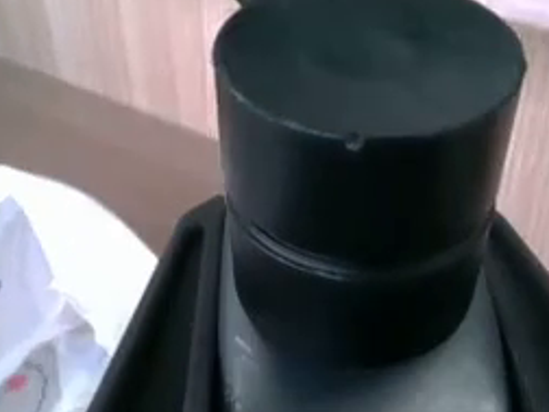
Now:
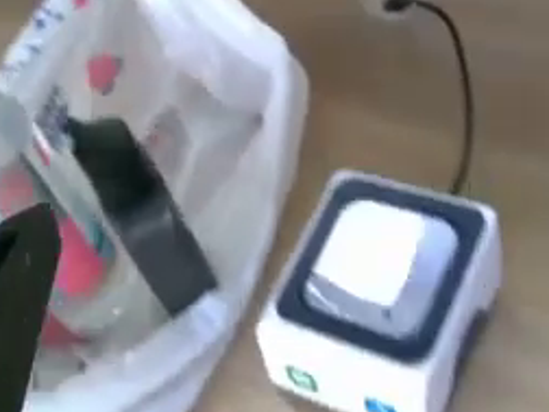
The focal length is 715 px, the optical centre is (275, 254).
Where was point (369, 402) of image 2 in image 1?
out of view
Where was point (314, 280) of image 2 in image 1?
out of view
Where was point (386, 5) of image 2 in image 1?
hidden
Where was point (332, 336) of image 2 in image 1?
out of view
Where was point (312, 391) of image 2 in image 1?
out of view
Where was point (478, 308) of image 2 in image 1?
out of view
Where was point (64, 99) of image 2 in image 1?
out of view
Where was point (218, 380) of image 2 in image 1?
out of view
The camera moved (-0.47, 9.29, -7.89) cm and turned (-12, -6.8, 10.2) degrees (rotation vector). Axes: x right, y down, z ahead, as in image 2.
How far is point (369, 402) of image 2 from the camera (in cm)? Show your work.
Same point in image 1: out of view, so can't triangulate
Estimated depth: about 34.0 cm
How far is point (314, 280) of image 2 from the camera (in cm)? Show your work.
Same point in image 1: out of view, so can't triangulate
Estimated depth: about 34.6 cm
